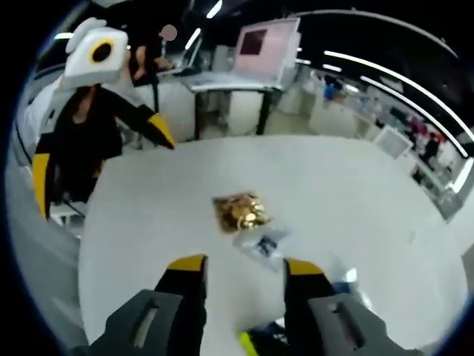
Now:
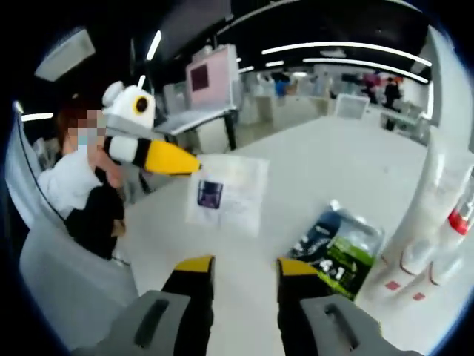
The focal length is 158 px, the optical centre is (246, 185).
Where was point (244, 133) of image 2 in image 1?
[278, 120]
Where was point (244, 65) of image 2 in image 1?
[303, 57]
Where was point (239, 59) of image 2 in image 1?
[300, 49]
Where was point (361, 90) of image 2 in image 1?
[404, 130]
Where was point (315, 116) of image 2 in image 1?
[353, 133]
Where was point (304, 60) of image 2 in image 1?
[361, 77]
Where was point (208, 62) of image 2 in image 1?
[268, 29]
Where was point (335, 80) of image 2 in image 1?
[384, 109]
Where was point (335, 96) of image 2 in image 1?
[380, 125]
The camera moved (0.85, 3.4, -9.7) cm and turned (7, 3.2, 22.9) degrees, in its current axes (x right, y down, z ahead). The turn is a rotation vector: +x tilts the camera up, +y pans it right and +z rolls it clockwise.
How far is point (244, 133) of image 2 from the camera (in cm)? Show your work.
In image 1: (278, 120)
Lens distortion: too large to triangulate
Estimated depth ≈ 283.5 cm
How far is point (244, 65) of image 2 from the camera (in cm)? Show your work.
In image 1: (303, 57)
Lens distortion: too large to triangulate
Estimated depth ≈ 334.8 cm
